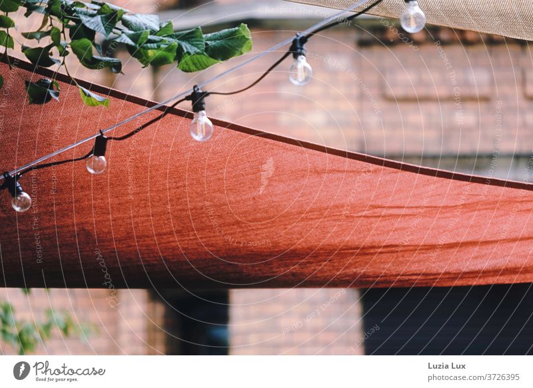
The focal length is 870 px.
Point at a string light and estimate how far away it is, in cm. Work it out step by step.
Pixel: (199, 117)
Edge pixels: (196, 85), (202, 141)
Apparent size = sqrt((202 - 196)^2 + (141 - 85)^2) = 56 px
Physical size: about 11.0 cm
Distance = focal length * physical size / apparent size = 870 * 11.0 / 56 = 170.9 cm
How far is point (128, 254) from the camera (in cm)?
205.1
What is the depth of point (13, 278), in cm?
208.9
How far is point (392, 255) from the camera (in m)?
2.057
